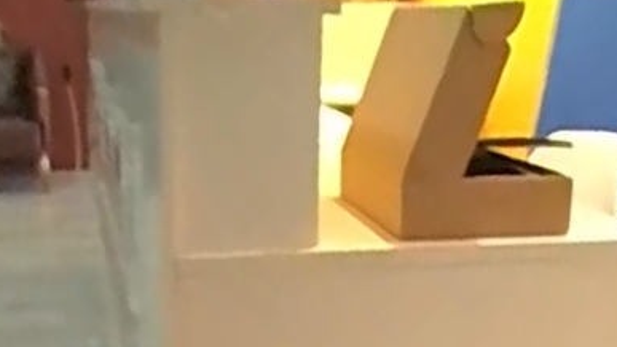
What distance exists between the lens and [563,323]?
154.8cm

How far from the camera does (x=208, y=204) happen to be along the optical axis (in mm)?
1372

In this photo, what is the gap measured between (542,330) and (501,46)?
433 millimetres

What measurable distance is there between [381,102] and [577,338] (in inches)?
18.82

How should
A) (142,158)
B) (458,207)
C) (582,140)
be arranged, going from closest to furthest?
(458,207) → (142,158) → (582,140)

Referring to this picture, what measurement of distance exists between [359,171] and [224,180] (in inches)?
15.02

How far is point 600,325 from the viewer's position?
1.542m

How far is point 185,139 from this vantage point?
1.309m

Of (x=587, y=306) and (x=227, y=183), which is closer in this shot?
(x=227, y=183)

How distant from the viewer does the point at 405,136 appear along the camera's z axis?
5.066ft

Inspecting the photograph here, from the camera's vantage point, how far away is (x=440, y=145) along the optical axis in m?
1.471

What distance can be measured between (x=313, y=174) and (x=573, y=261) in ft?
1.325

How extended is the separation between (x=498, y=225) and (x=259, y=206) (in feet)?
1.168

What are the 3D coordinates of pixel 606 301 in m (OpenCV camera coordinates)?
(0.436, 0.188, 1.521)

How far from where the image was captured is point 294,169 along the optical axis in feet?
4.609

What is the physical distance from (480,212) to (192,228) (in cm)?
42.0

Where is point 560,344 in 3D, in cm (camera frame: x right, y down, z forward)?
(37.8, 25.8, 156.0)

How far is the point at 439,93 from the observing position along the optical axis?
147.2 centimetres

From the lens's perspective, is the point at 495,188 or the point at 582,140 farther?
the point at 582,140

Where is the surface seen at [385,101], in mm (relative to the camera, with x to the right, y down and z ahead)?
(123, -117, 1672)

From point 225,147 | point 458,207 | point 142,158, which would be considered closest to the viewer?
point 225,147

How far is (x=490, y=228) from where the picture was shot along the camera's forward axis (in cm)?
150.4

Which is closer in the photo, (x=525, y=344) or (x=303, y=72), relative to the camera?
(x=303, y=72)
